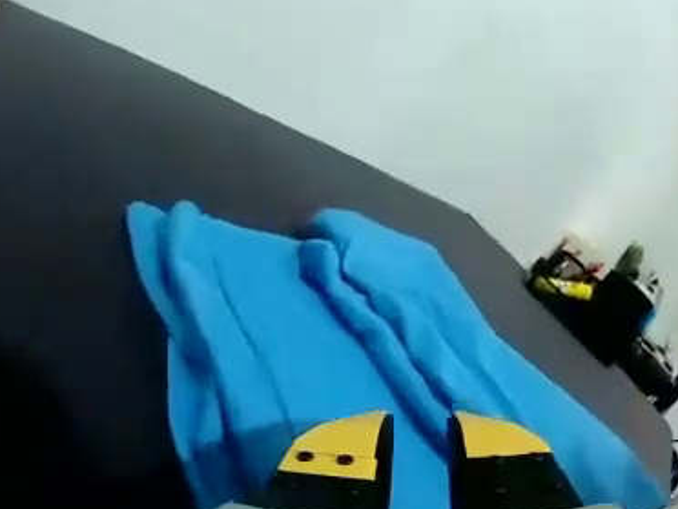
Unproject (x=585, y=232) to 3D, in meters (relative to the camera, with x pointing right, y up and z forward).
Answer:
(0.983, 0.085, 1.317)

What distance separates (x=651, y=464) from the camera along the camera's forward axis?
29.7 centimetres

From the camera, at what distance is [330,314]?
0.214 m

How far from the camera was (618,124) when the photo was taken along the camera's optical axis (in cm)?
92.9

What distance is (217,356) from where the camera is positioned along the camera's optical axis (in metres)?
0.144

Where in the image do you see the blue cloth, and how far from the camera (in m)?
(370, 353), 0.203 m

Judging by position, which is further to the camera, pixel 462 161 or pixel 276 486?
pixel 462 161

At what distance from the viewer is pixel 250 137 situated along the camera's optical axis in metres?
0.417

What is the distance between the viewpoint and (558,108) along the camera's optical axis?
77.7cm

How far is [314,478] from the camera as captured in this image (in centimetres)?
7.8

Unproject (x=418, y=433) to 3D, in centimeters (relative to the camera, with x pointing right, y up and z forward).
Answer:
(3.6, -8.9, 17.5)

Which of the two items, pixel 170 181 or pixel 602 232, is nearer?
pixel 170 181

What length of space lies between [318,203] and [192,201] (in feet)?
0.510

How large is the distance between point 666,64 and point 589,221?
69.6 cm

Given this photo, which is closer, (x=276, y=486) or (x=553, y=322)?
(x=276, y=486)

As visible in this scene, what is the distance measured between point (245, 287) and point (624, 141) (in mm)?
1351

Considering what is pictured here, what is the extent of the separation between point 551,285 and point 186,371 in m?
0.655

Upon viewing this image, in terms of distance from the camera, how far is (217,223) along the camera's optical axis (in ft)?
0.704
